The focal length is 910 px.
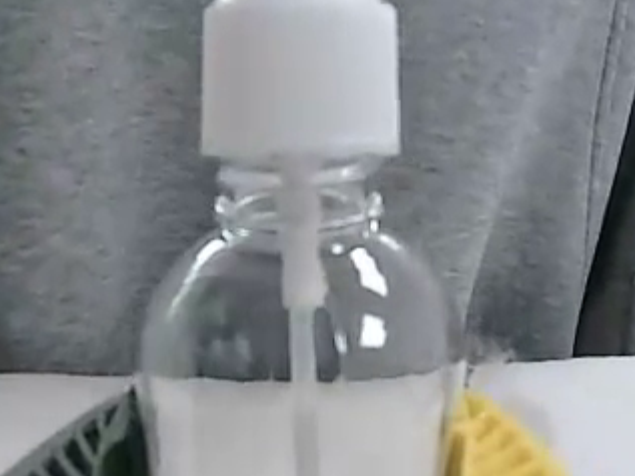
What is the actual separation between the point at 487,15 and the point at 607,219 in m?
0.124

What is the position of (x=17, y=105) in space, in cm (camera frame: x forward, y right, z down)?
(29.1, -9.8, -4.4)

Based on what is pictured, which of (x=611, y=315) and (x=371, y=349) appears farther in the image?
(x=611, y=315)

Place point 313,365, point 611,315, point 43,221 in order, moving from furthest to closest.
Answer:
point 611,315 → point 43,221 → point 313,365

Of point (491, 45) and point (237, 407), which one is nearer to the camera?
point (237, 407)

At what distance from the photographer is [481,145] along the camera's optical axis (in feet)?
1.181

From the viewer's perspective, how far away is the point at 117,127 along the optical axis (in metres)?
0.302

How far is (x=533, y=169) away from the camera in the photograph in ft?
1.259

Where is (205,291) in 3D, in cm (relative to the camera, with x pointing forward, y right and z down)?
(10.3, -1.3, 0.6)

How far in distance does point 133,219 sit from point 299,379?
230 mm

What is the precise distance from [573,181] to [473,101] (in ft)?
0.224

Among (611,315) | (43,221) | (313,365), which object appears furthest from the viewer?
(611,315)

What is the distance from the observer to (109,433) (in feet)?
0.353

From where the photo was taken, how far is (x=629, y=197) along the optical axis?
1.345 ft

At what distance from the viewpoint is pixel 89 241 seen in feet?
1.043

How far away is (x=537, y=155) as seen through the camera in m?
0.382

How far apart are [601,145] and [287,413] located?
32.3 centimetres

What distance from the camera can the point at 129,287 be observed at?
0.330 metres

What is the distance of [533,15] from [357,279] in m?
0.278

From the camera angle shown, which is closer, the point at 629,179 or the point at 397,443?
the point at 397,443

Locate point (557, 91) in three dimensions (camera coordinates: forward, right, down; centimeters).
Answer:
(37.6, 9.6, -5.9)

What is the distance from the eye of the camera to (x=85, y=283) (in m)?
0.326

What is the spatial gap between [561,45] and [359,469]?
0.298 m
